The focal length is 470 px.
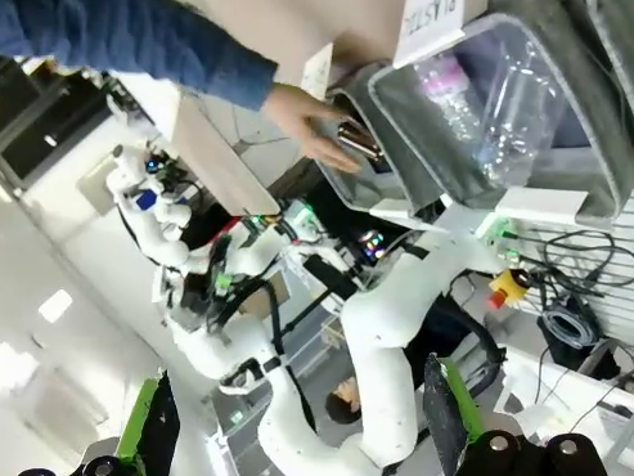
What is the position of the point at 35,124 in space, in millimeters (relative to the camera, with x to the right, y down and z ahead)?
(-3256, -1396, 4665)

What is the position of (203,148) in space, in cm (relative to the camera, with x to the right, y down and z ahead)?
(-55.4, -44.8, 223.9)

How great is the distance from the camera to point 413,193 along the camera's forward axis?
673 mm

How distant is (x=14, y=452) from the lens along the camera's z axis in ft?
7.162

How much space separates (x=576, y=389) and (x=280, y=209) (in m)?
1.430

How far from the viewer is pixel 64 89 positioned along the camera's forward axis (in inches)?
186.85

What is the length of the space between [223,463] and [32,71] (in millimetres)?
4886

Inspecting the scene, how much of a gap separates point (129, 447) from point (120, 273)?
5858 millimetres

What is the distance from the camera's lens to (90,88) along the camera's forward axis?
4910 mm

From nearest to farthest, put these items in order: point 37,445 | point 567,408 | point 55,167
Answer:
point 567,408, point 37,445, point 55,167

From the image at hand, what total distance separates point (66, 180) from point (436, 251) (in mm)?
5374

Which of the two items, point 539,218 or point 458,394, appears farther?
point 539,218

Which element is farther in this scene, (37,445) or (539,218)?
(37,445)

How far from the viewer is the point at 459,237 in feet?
3.027

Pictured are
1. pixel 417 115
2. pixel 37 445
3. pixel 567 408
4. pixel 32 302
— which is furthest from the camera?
pixel 32 302

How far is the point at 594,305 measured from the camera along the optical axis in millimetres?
862

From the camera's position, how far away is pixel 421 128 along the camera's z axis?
0.600 meters

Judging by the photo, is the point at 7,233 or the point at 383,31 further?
the point at 7,233

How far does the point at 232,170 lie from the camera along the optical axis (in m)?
2.145

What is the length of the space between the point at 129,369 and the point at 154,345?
3.793 ft

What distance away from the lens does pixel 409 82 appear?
57.5cm

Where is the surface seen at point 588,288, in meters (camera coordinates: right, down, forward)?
(0.561, 0.094, 0.847)

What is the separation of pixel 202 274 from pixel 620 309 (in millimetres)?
849
